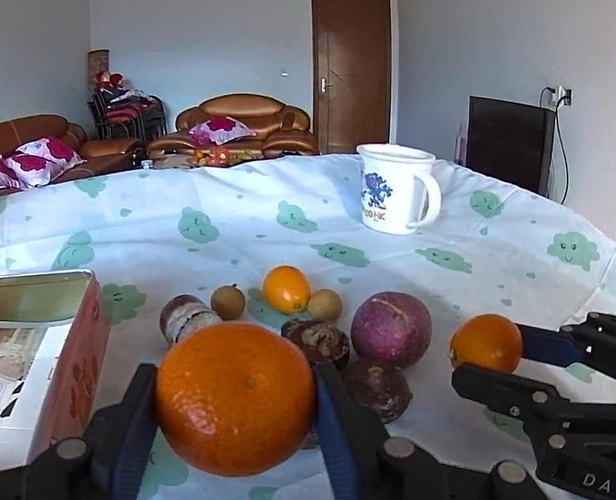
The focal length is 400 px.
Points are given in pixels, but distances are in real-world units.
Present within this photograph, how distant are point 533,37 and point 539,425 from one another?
6.982 ft

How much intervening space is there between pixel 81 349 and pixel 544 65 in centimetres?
207.2

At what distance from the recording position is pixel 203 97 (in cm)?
405.4

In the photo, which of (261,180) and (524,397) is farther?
(261,180)

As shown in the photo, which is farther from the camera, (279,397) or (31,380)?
(31,380)

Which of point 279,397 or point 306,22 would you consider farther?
point 306,22

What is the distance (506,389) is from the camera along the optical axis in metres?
0.152

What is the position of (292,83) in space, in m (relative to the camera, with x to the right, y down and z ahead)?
(-0.110, -1.835, 4.073)

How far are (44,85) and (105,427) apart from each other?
4.131 meters

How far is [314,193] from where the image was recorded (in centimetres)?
52.2

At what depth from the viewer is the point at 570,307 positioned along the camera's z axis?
1.066 ft

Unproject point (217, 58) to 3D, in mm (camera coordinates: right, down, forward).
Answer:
(-915, -2130, 3908)

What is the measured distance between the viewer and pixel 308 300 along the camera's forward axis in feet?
0.959

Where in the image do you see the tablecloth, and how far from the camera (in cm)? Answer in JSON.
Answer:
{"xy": [247, 220], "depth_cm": 47.2}

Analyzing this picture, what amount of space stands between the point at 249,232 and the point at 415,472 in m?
0.396

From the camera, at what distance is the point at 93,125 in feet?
12.414

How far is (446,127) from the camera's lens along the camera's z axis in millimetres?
2960

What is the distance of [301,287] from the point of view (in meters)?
0.292
